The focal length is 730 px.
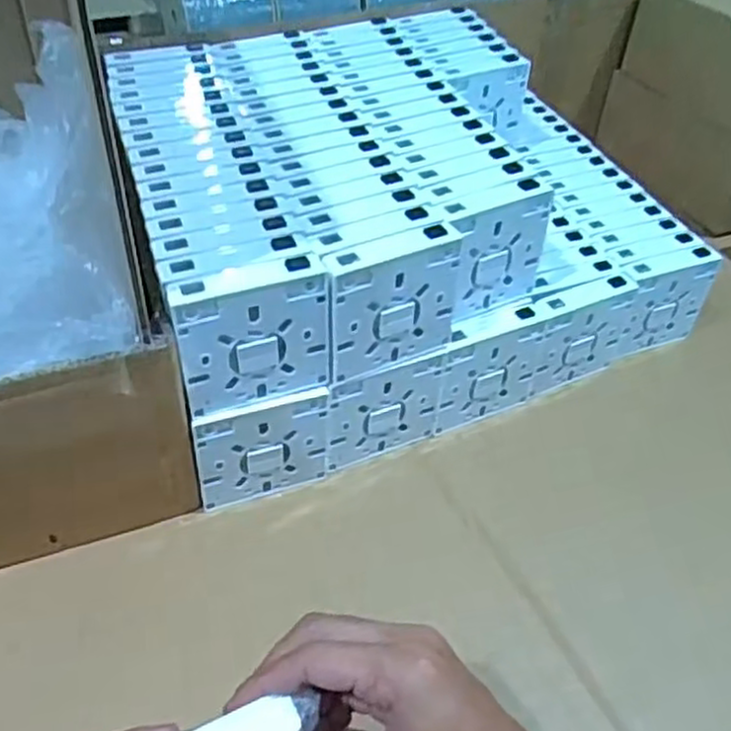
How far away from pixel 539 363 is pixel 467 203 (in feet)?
0.501

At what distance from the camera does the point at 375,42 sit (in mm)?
630

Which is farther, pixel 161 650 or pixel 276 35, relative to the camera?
pixel 276 35

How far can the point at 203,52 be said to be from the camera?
0.594 meters

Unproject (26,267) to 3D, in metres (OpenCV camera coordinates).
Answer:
(-0.201, -0.058, 0.434)

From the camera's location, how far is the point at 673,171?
82.6 cm

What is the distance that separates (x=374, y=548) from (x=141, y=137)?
31.4 cm

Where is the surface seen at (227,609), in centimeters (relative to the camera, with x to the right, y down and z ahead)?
(-8.5, 15.0, 45.0)

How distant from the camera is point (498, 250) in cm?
48.8

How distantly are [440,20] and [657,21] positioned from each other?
25.4 centimetres

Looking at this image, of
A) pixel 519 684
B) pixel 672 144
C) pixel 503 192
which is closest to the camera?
pixel 519 684

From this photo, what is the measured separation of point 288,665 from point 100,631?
6.72 inches

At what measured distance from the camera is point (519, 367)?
1.786 feet

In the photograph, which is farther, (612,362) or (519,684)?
(612,362)

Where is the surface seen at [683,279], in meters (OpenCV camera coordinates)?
(0.251, -0.068, 0.580)

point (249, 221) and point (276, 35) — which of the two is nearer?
point (249, 221)

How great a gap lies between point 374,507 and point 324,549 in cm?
4.4

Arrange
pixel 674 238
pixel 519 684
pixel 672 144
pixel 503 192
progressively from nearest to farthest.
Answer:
1. pixel 519 684
2. pixel 503 192
3. pixel 674 238
4. pixel 672 144

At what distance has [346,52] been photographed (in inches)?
24.05

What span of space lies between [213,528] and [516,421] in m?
0.244

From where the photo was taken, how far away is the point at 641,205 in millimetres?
629

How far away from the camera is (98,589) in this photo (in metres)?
0.447

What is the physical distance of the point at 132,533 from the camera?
0.470 metres
